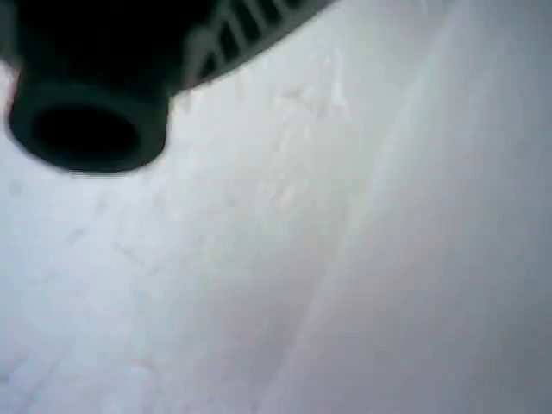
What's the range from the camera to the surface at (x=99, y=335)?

9.0 in

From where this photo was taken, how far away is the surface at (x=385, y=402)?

9.7 in

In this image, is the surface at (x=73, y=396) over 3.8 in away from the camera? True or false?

True

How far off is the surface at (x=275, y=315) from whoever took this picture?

9.4 in

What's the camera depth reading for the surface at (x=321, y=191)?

9.6 in

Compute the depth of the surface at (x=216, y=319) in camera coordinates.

9.3 in

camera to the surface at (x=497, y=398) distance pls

10.0 in

